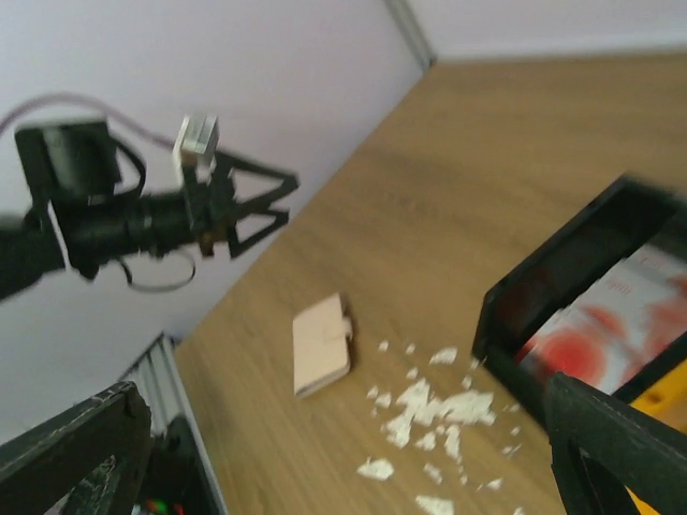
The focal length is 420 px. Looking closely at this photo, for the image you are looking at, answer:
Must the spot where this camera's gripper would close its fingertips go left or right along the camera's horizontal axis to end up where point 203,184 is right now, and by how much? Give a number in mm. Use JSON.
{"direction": "left", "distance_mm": 124}

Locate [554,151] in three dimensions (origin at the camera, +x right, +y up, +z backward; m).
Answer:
(0.238, 0.122, -0.475)

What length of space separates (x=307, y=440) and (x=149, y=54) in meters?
0.564

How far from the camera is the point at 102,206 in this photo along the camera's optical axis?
14.54 inches

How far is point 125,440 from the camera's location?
0.083 metres

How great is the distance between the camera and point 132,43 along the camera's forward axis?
1.912ft

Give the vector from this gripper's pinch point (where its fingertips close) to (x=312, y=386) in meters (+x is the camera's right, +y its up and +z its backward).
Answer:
(-0.037, -0.110, -0.376)

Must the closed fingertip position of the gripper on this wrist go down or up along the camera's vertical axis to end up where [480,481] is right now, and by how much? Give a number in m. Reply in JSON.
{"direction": "down", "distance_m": 0.138}

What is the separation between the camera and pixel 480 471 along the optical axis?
1.065 ft

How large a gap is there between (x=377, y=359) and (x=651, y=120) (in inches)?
14.73

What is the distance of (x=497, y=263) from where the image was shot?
1.413 ft

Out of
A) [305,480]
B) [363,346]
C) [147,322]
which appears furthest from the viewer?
[147,322]

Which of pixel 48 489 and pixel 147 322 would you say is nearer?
pixel 48 489

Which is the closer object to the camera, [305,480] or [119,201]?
[119,201]

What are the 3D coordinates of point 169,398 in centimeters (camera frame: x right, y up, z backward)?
(-26.7, -21.1, -63.3)

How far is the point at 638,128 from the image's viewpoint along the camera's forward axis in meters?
0.428

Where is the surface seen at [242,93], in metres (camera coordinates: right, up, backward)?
(-0.167, 0.268, -0.679)

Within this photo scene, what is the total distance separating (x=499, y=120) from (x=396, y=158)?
162 millimetres

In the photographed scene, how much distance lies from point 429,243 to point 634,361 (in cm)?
25.4

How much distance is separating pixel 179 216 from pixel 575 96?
18.85 inches

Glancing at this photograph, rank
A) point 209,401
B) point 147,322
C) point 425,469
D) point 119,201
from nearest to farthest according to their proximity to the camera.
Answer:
point 425,469 < point 119,201 < point 209,401 < point 147,322

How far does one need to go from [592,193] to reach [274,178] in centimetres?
31.2

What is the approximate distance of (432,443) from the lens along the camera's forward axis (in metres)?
0.360

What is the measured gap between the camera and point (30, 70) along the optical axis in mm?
536

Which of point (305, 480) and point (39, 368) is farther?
point (39, 368)

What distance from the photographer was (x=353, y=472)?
15.20 inches

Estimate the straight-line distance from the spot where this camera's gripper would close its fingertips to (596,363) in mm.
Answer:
284
